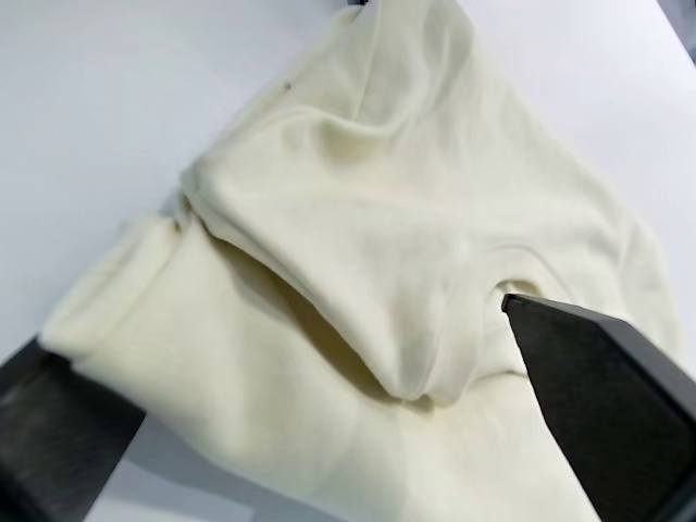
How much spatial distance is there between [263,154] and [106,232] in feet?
0.151

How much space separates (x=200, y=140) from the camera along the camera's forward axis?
105 millimetres

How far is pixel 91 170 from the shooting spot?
87 mm

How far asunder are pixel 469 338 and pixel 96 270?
0.096 metres

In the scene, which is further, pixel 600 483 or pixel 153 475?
pixel 153 475

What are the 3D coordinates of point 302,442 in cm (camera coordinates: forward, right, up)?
(7.2, -1.0, -3.6)

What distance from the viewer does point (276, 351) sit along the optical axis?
7.3cm

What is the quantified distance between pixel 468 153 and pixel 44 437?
15.0 cm

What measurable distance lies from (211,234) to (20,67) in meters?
0.072

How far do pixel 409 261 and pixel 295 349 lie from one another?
43 mm

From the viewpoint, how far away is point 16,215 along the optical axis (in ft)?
0.254

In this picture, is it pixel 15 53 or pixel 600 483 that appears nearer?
pixel 600 483

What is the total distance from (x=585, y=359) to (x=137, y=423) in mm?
97

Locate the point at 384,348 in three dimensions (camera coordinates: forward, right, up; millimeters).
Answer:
(82, 9, -17)

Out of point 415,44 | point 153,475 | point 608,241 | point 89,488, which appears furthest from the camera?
point 608,241

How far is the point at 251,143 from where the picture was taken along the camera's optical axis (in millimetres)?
82

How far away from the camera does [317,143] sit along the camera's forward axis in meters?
0.096

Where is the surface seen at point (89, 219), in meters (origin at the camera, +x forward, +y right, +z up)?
(0.085, -0.066, 0.016)

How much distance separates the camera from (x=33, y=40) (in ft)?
0.285

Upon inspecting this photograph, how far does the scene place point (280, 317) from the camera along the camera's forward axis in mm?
76

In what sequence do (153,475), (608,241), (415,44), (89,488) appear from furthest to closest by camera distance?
(608,241) → (415,44) → (153,475) → (89,488)

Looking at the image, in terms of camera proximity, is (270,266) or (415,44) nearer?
(270,266)

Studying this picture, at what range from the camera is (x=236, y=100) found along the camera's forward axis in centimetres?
11.5
